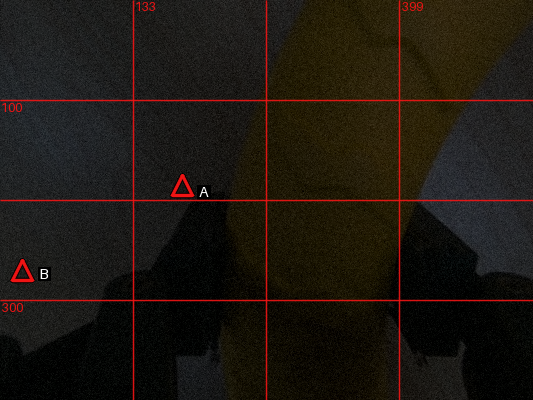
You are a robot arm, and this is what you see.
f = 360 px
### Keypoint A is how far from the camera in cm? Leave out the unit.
11.0

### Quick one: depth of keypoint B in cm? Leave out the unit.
11.9

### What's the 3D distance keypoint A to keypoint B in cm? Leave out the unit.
6.2

